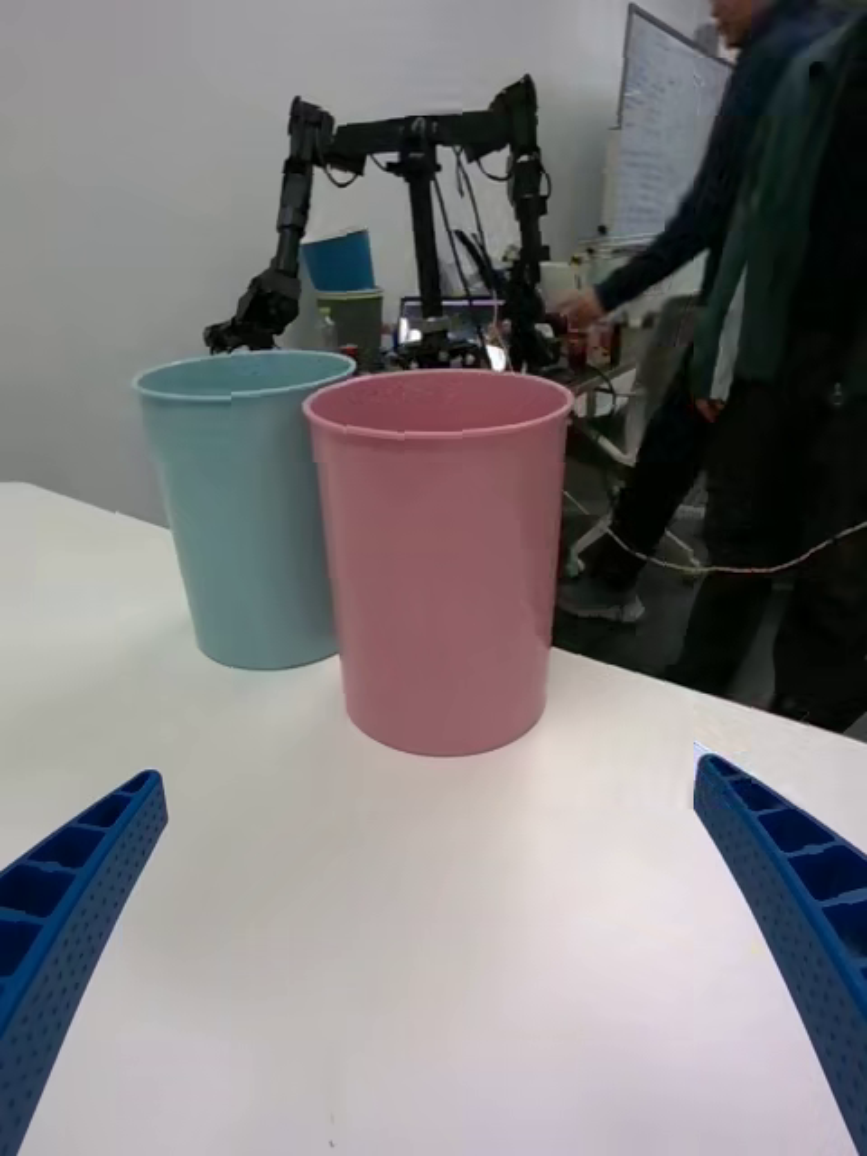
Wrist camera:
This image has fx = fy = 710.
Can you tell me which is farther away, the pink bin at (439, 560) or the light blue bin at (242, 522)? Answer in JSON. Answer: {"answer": "light blue bin"}
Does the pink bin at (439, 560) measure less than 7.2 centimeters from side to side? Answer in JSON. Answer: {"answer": false}
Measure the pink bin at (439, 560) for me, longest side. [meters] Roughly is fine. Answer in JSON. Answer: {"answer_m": 0.26}
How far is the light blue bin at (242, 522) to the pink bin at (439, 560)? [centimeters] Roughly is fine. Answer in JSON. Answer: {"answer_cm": 18}
